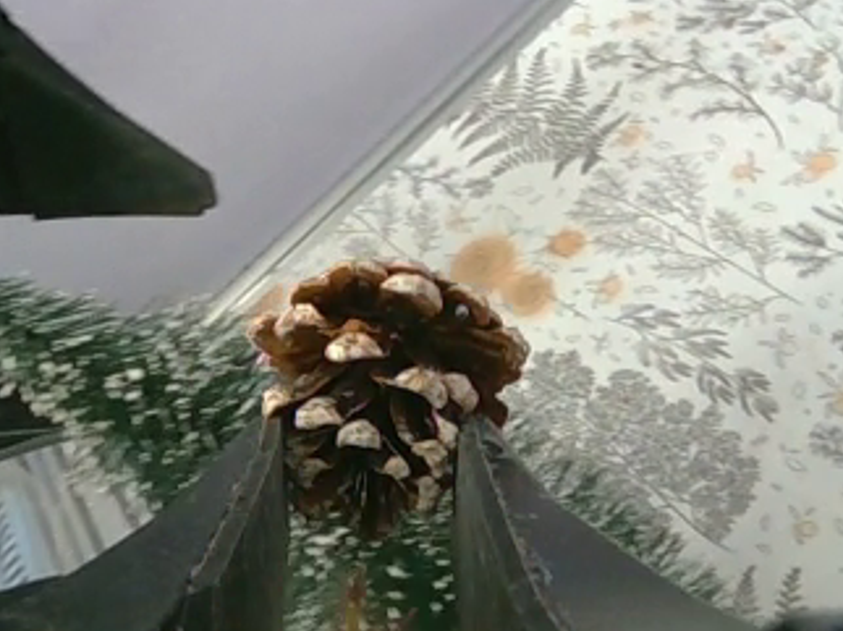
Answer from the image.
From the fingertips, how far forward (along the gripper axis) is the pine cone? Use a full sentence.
Depth-wise, along the approach, the pine cone lies in front of the fingers by 1.2 centimetres.
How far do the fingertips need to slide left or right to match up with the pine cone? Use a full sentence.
The left-right offset of the pine cone with respect to the end effector is 0.3 centimetres right.
